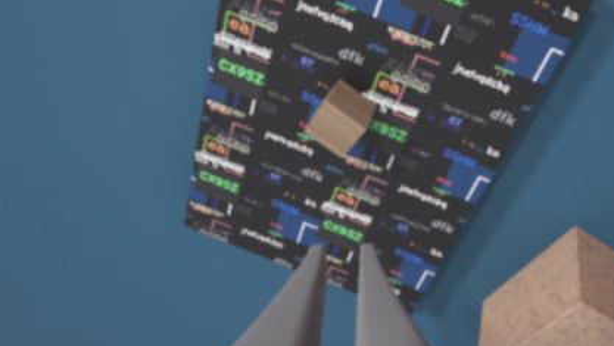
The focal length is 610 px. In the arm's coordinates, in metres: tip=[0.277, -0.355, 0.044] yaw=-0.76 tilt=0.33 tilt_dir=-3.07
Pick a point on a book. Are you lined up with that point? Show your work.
Book: at (393, 39)
Where the gripper would land: (416, 64)
Error right in the image ≈ -0.009 m
Error up in the image ≈ 0.011 m
Image right, in the arm's axes = (cos(yaw), sin(yaw)) = (cos(-0.76), sin(-0.76)) = (0.725, -0.689)
Image up, in the arm's axes = (-sin(yaw), cos(yaw)) = (0.689, 0.725)
Move = error right * image right + error up * image up = -0.009 * (0.725, -0.689) + 0.011 * (0.689, 0.725) = (0.001, 0.014) m
Target = tip + move = (0.277, -0.355) + (0.001, 0.014) = (0.278, -0.341) m
Length of the move = sqrt(0.001^2 + 0.014^2) = 0.014 m
Lined up (within 0.02 m)? 0.014 < 0.02, so yes
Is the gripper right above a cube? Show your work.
Cube: at (340, 118)
Where the gripper would land: (416, 64)
Error right in the image ≈ -0.028 m
Error up in the image ≈ -0.017 m
Image right, in the arm's axes = (cos(yaw), sin(yaw)) = (cos(-0.76), sin(-0.76)) = (0.725, -0.689)
Image up, in the arm's axes = (-sin(yaw), cos(yaw)) = (0.689, 0.725)
Move = error right * image right + error up * image up = -0.028 * (0.725, -0.689) + (-0.017) * (0.689, 0.725) = (-0.032, 0.007) m
Target = tip + move = (0.277, -0.355) + (-0.032, 0.007) = (0.245, -0.348) m
Length of the move = sqrt((-0.032)^2 + 0.007^2) = 0.033 m
Lined up (within 0.02 m)? 0.033 >= 0.02, so no
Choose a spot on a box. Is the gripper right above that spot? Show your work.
Box: at (590, 339)
Where the gripper would land: (416, 64)
Error right in the image ≈ 0.087 m
Error up in the image ≈ -0.110 m
Image right, in the arm's axes = (cos(yaw), sin(yaw)) = (cos(-0.76), sin(-0.76)) = (0.725, -0.689)
Image up, in the arm's axes = (-sin(yaw), cos(yaw)) = (0.689, 0.725)
Move = error right * image right + error up * image up = 0.087 * (0.725, -0.689) + (-0.110) * (0.689, 0.725) = (-0.013, -0.140) m
Target = tip + move = (0.277, -0.355) + (-0.013, -0.140) = (0.264, -0.495) m
Length of the move = sqrt((-0.013)^2 + (-0.140)^2) = 0.141 m
Lined up (within 0.02 m)? 0.141 >= 0.02, so no
